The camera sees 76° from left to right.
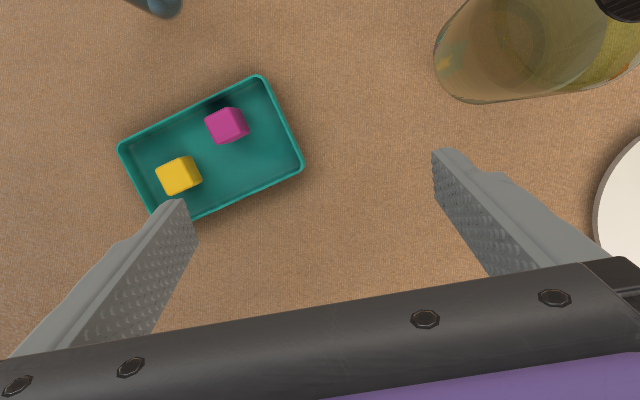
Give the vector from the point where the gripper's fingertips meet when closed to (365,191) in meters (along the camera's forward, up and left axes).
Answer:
(0.269, 0.009, -0.055)

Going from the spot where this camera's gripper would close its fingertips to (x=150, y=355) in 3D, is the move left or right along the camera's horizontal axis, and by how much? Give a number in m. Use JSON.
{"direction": "left", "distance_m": 0.025}

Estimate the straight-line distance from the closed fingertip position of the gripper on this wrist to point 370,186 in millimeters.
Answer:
274

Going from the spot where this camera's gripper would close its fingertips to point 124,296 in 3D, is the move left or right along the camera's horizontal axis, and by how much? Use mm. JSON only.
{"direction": "left", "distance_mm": 55}

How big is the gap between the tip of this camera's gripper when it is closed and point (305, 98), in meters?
0.277

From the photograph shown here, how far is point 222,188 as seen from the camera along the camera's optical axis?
1.519 feet

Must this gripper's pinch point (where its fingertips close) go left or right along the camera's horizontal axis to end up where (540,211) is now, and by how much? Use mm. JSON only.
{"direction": "right", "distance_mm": 65}

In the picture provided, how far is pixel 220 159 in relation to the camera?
1.499ft

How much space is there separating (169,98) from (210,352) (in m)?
0.432

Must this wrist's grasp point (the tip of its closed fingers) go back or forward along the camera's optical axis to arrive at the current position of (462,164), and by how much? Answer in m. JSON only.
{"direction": "back", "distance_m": 0.031}

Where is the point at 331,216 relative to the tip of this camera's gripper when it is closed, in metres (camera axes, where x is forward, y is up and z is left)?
(0.277, -0.019, -0.017)

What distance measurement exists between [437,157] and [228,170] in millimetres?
328

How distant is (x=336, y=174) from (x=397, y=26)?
165 millimetres

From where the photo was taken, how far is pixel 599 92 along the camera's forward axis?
0.417 m

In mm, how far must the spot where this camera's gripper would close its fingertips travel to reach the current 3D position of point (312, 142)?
270

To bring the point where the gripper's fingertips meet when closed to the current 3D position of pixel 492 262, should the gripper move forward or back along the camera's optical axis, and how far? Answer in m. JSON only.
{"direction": "back", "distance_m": 0.064}

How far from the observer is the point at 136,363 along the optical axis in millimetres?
70

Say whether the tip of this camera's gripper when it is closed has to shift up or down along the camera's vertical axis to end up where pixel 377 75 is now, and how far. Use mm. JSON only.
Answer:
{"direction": "up", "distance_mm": 130}

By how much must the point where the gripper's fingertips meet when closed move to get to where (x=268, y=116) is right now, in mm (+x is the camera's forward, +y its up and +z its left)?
(258, 90, 51)

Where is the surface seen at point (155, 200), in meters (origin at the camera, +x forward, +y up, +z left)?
(0.469, -0.001, 0.188)
